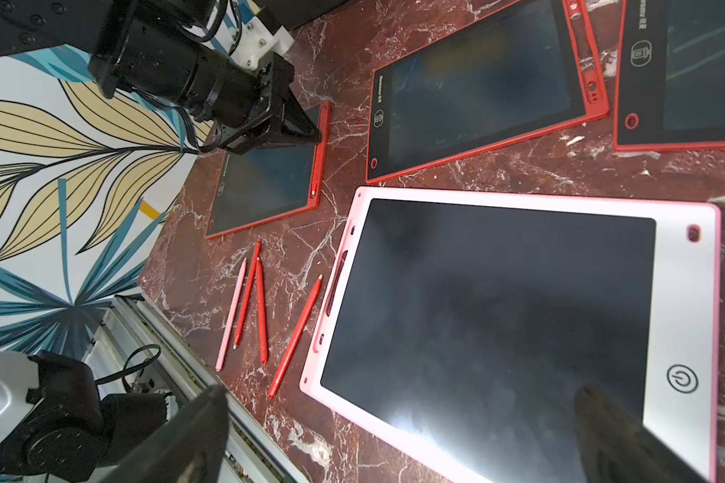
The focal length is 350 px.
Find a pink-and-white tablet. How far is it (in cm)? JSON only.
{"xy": [684, 305], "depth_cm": 19.4}
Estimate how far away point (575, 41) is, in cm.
28.9
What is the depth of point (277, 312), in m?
0.38
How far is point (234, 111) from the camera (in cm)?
32.9
